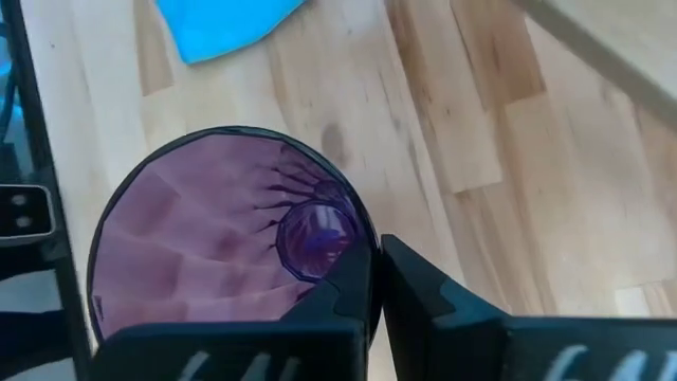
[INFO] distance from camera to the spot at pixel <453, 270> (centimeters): 24.6
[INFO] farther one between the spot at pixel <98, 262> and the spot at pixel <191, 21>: spot at pixel <191, 21>
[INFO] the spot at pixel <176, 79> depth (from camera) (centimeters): 29.1
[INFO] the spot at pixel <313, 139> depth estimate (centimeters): 26.8
